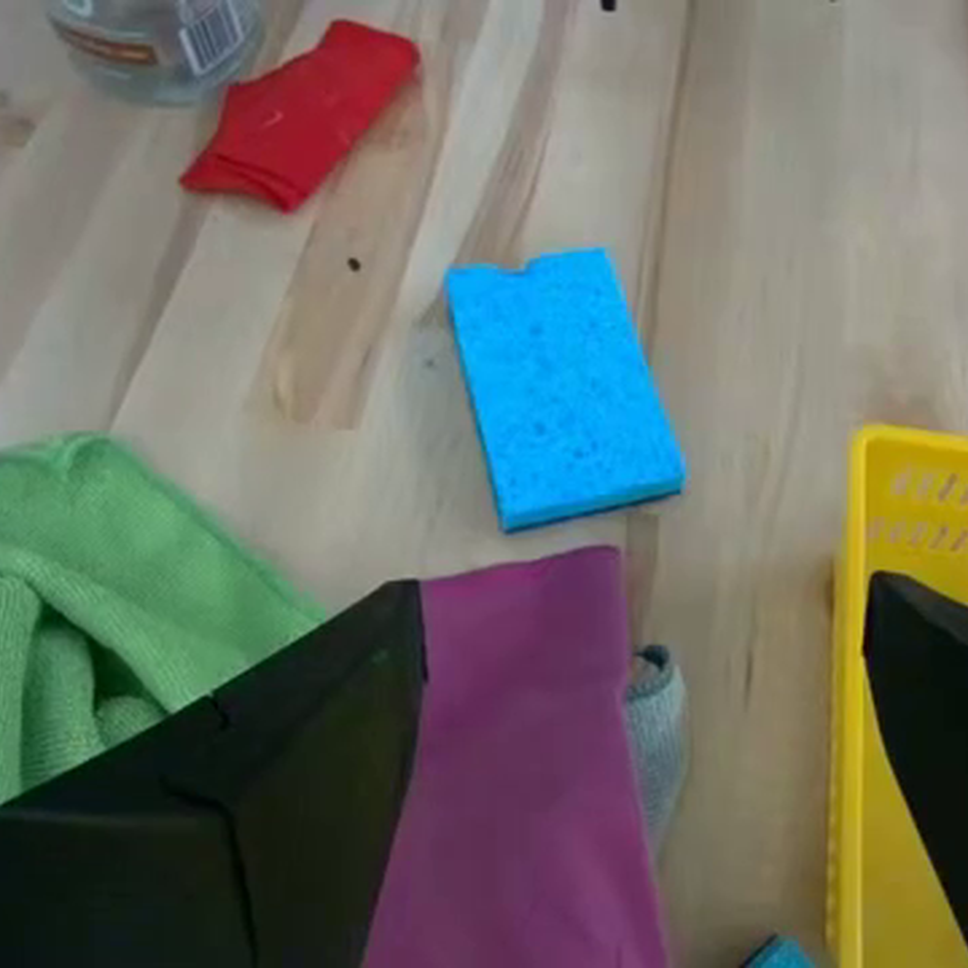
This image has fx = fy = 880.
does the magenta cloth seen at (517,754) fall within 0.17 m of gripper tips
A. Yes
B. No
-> A.
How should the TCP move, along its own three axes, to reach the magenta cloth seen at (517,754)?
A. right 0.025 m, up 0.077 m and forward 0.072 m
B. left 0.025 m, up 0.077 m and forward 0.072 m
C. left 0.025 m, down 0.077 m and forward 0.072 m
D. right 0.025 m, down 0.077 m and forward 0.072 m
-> C.
